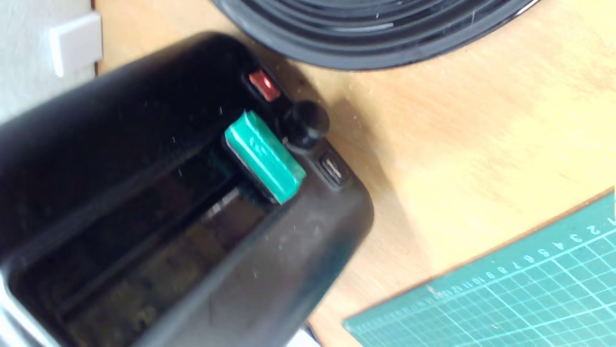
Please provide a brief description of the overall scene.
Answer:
A black toaster stands on a light wooden surface, with a small green object resting on top of it. A black ridged round item and a green gridded mat lie nearby. Part of a pale object with a white tab is visible in the upper left corner.
depth from camera for the point at pixel 263,157
Measure in centimetres. Answer in a sentence.
Answer:
Looking through the camera, the point at pixel 263,157 is about 20.5 cm away.
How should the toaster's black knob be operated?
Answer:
Press it down gently along its track.
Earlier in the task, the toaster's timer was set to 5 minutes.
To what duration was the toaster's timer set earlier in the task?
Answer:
The timer was set to 5 minutes.
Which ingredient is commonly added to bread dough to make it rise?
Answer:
Yeast is commonly added to bread dough to make it rise.
Kindly provide the distance between the point at pixel 263,157 and the point at 304,126. Measure in centimetres. Answer in a sentence.
Answer:
The straight-line distance between the point at pixel 263,157 and the point at 304,126 is 4.6 cm.
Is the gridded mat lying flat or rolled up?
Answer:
The gridded mat is lying flat.
State how much farther from the camera the point at 304,126 is than the point at 241,134. Measure in centimetres. Answer in a sentence.
Answer:
The extra depth of the point at 304,126 over the point at 241,134 is 3.2 cm.
